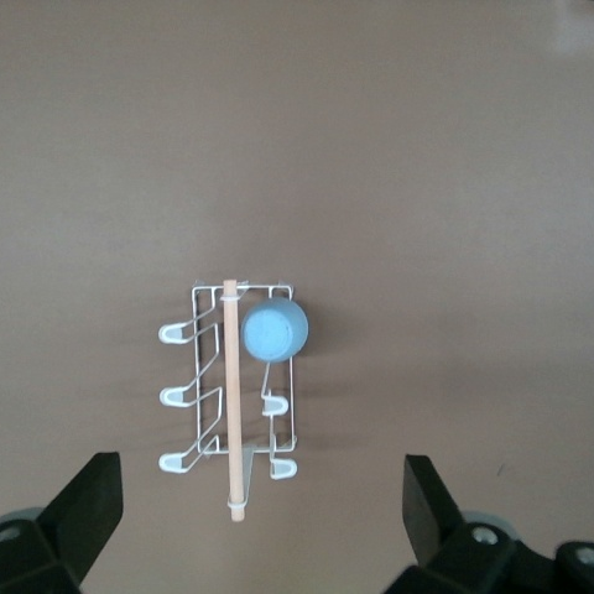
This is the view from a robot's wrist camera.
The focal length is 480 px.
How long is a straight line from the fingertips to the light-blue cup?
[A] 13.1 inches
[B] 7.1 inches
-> A
